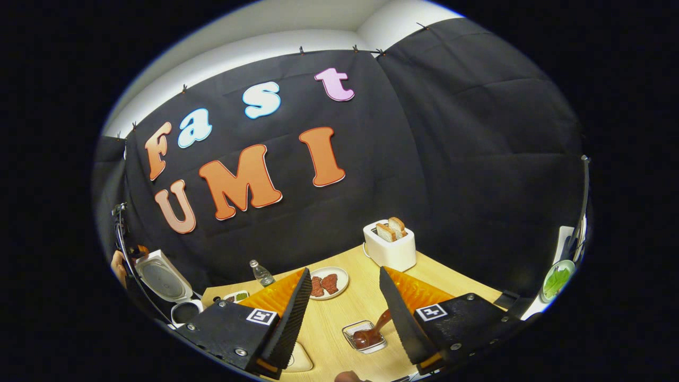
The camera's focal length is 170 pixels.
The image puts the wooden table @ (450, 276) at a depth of 43.1 centimetres.
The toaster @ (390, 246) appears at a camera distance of 51.4 centimetres.
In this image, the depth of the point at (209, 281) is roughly 68.4 centimetres.
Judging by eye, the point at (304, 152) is 74.3 centimetres from the camera.
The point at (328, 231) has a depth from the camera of 82.1 centimetres.
